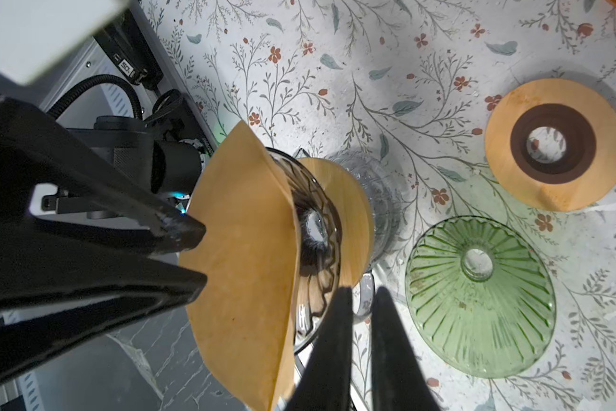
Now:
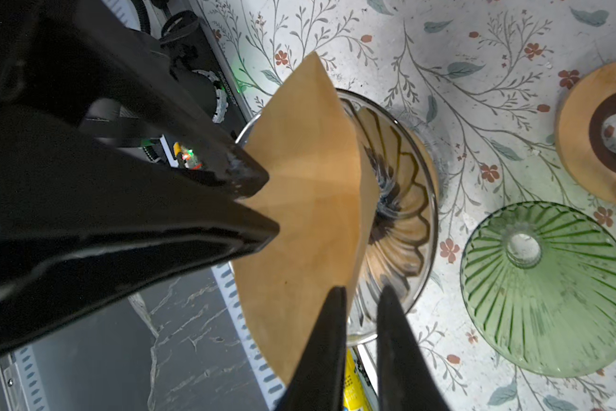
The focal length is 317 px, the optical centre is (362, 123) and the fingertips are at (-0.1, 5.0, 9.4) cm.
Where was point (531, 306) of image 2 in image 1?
[491, 318]
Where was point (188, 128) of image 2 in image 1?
[114, 199]
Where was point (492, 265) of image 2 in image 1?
[440, 283]
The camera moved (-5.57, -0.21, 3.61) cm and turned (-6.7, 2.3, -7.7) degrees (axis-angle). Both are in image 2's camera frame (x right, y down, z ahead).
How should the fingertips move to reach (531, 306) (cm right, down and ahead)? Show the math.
Match in image 1: (491, 318)
Lens distortion: small
Corrected for the turn = (491, 318) rotated by (6.7, -2.3, 7.7) degrees = (446, 281)
Disparity in x = 446 - 531 = -85 px
Pixels from centre = 446 - 362 = 84 px
Depth = (focal length · move right - pixels from centre · move ahead) / disparity = (317 · (-5.57) - 84 · 3.61) / (-85) = (-1765.69 - 303.24) / (-85) = -2068.93 / (-85) = 24.3 cm
Right of the camera ≈ 12.9 cm
Down from the camera ≈ 13.1 cm
Offset = (right, down, depth) - fingertips = (12.9, 13.1, 24.3) - (-0.1, 5.0, 9.4) = (13.0, 8.1, 14.9) cm
Is that point where the fingertips would close? no
